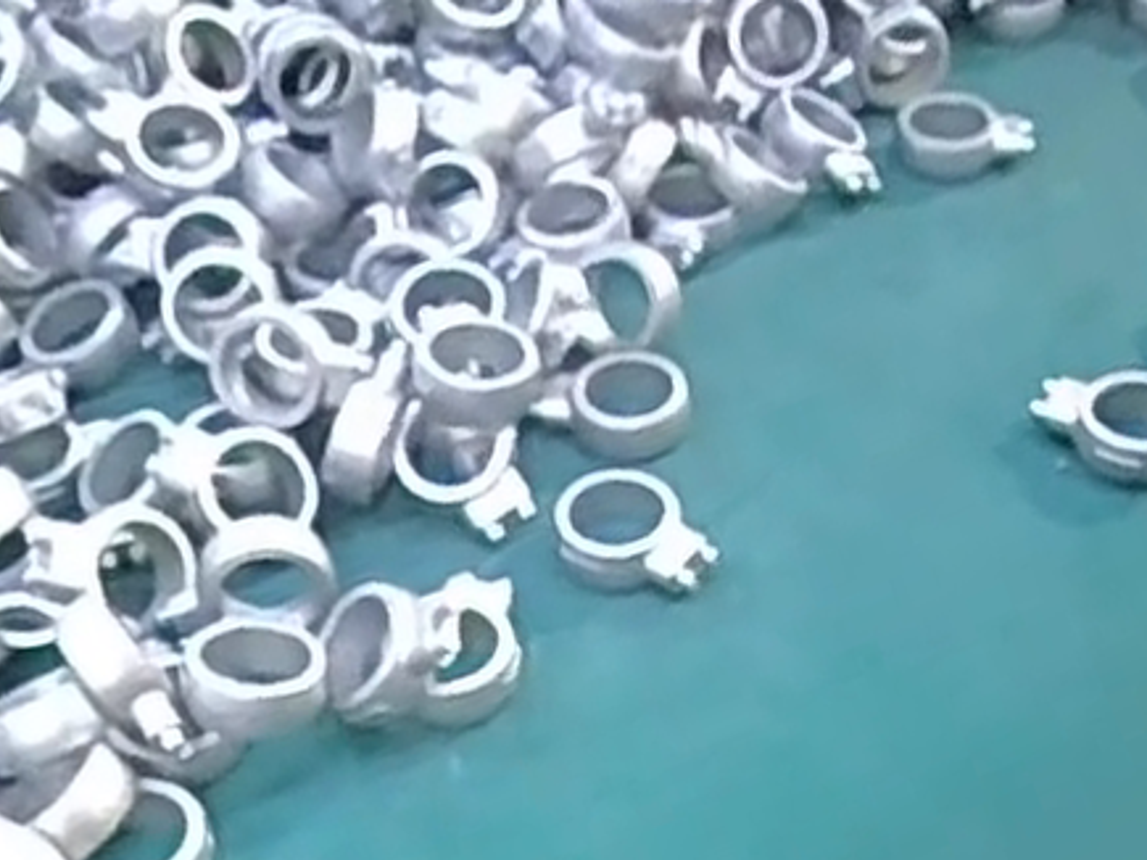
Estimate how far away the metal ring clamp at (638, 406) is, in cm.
40.1
